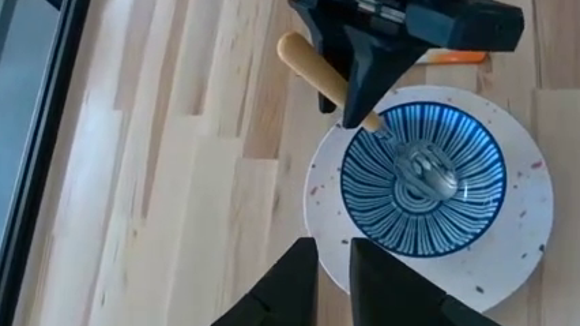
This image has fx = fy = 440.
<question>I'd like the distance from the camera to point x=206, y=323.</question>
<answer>It's roughly 40.5 centimeters from the lens.</answer>
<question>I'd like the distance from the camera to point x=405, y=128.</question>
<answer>It's roughly 36.2 centimeters from the lens.</answer>
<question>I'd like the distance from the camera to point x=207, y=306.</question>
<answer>It's roughly 40.9 centimeters from the lens.</answer>
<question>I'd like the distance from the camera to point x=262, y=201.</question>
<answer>It's roughly 42.4 centimeters from the lens.</answer>
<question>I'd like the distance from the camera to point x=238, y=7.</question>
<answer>It's roughly 49.7 centimeters from the lens.</answer>
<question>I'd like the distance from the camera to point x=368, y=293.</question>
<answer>It's roughly 8.2 centimeters from the lens.</answer>
